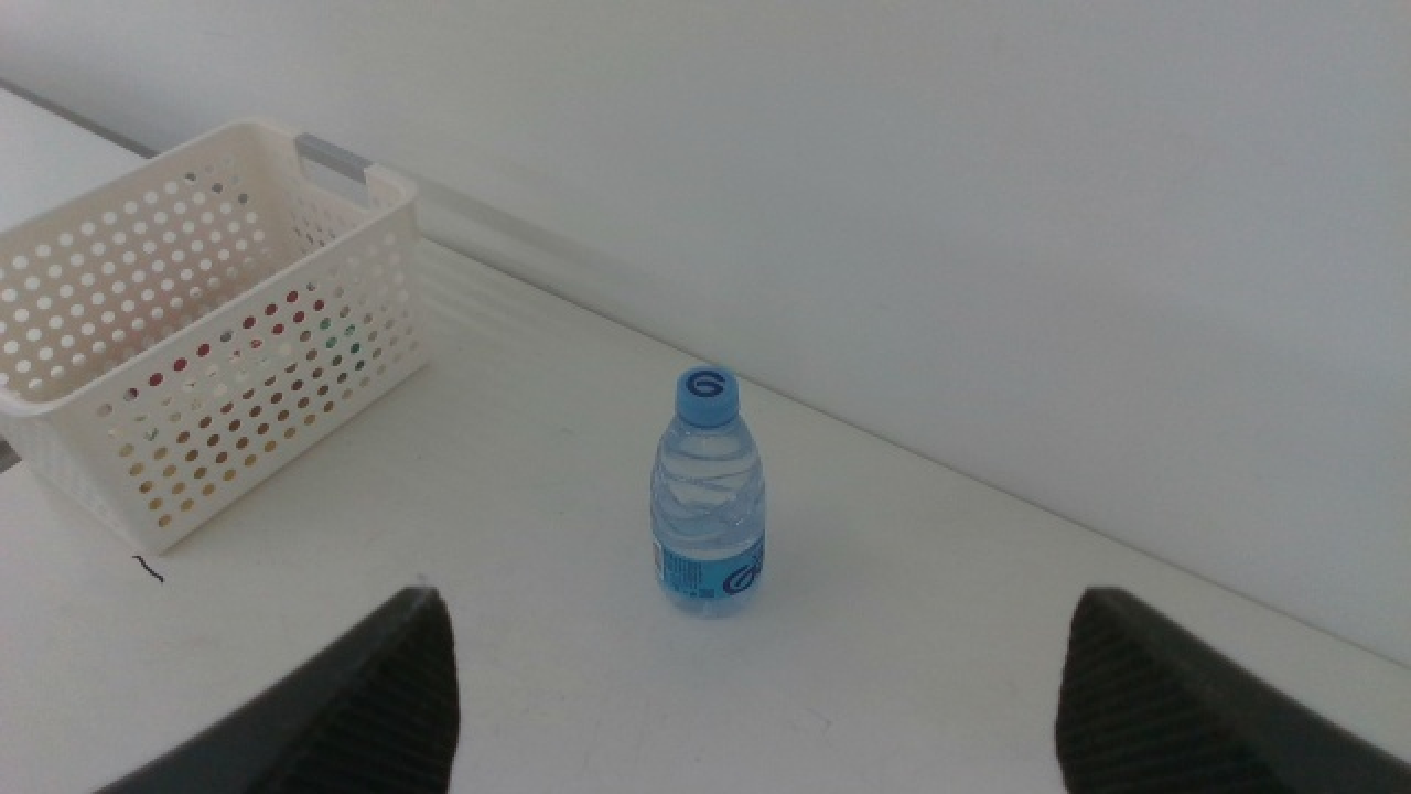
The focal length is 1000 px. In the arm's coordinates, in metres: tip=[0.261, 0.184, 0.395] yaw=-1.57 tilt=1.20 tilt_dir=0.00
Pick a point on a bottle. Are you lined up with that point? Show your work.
Bottle: at (708, 473)
Going straight down, the gripper lands: below the image
Error right in the image ≈ -0.003 m
Error up in the image ≈ 0.285 m
Image right, in the arm's axes = (cos(yaw), sin(yaw)) = (cos(-1.57), sin(-1.57)) = (0.001, -1.000)
Image up, in the arm's axes = (-sin(yaw), cos(yaw)) = (1.000, 0.001)
Move = error right * image right + error up * image up = -0.003 * (0.001, -1.000) + 0.285 * (1.000, 0.001) = (0.285, 0.003) m
New position = tip + move = (0.261, 0.184) + (0.285, 0.003) = (0.546, 0.187) m
Distance to move = sqrt(0.285^2 + 0.003^2) = 0.285 m
Lined up (within 0.02 m)? 0.285 >= 0.02, so no
